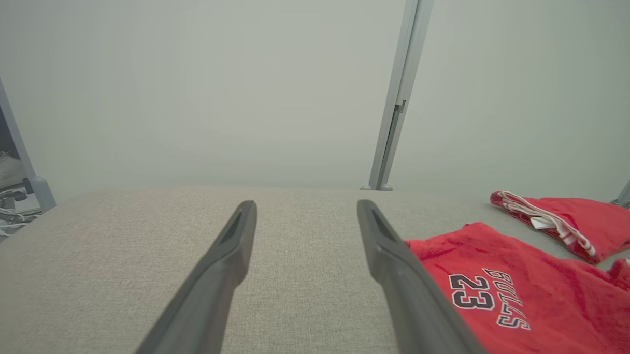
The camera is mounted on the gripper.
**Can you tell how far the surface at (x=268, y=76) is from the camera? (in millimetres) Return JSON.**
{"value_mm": 659}

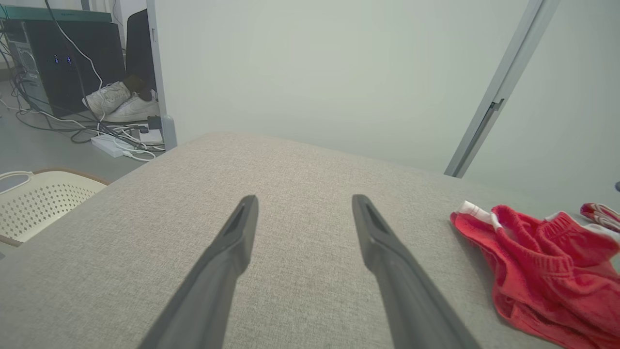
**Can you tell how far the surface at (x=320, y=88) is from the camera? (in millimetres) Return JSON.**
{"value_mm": 717}

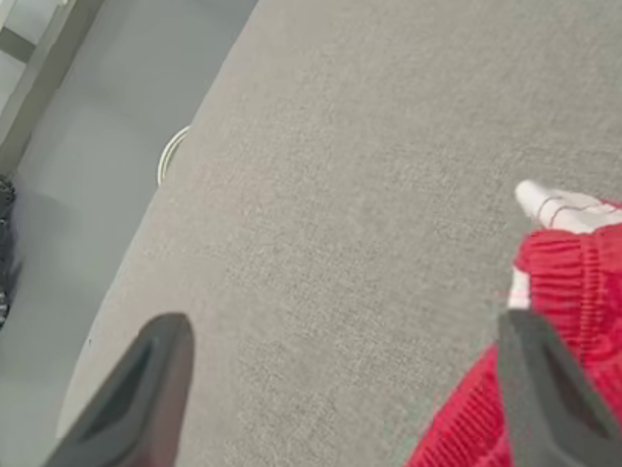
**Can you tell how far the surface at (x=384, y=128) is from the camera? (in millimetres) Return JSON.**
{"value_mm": 354}

